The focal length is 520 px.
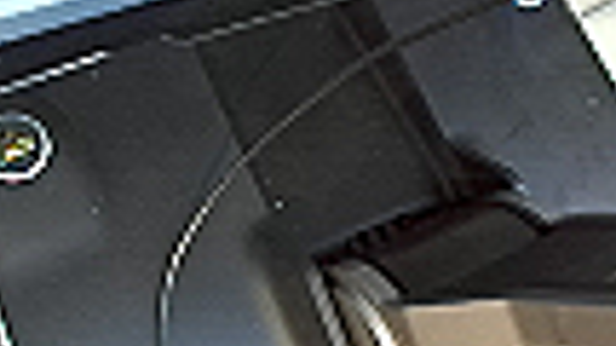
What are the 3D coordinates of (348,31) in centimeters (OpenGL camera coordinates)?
(4.1, 14.9, -57.4)

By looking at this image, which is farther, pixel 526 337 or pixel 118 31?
pixel 118 31

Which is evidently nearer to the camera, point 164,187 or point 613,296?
point 613,296

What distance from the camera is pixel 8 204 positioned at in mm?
368

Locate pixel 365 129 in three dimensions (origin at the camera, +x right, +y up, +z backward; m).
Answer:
(0.055, 0.042, -0.530)

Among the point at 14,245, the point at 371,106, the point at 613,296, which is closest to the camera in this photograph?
the point at 613,296

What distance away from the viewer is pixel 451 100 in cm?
53.6

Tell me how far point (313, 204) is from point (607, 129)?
13.02 inches

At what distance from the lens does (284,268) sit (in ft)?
1.331

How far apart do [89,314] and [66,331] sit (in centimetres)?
2.0

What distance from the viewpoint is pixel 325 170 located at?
49.8 centimetres

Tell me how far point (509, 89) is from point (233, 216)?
321 millimetres

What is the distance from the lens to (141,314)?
37.7 centimetres

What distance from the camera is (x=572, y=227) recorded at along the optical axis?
14.57 inches

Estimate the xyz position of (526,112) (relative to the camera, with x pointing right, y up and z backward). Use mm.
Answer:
(217, 59, -562)

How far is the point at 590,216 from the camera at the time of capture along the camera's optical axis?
0.376 meters

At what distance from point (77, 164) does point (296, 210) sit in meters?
0.195

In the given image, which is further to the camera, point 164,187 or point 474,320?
point 164,187

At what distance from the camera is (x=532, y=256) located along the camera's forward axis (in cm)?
34.3

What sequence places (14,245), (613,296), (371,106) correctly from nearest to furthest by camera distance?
(613,296) → (14,245) → (371,106)

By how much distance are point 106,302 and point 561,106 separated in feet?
1.603

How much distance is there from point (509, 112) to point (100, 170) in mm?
401

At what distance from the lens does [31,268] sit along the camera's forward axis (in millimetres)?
362
